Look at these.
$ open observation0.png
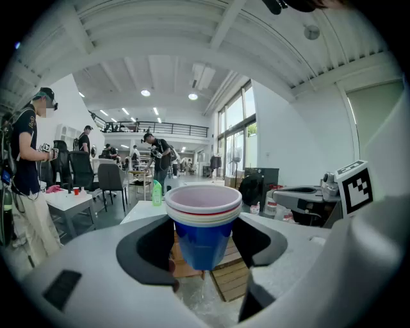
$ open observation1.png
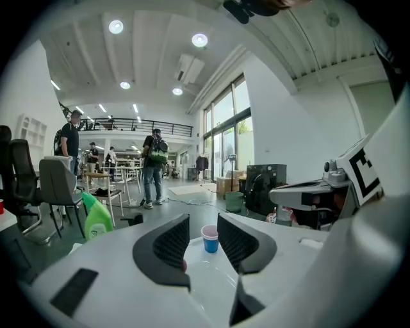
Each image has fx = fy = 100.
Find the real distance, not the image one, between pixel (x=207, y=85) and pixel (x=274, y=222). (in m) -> 5.41 m.
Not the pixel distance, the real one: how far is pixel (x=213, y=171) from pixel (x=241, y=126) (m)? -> 2.39 m.
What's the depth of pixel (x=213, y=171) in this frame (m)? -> 4.67 m.
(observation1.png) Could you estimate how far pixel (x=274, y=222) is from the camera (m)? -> 0.99 m.
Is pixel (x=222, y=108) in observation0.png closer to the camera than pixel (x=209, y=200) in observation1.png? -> No.
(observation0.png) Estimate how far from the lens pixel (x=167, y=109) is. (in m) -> 6.08 m.
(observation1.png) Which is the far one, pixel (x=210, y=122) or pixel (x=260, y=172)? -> Pixel (x=210, y=122).
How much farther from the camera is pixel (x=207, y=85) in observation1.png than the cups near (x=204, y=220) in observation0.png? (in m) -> 3.77 m.
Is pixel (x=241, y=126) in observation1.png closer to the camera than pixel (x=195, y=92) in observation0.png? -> Yes.
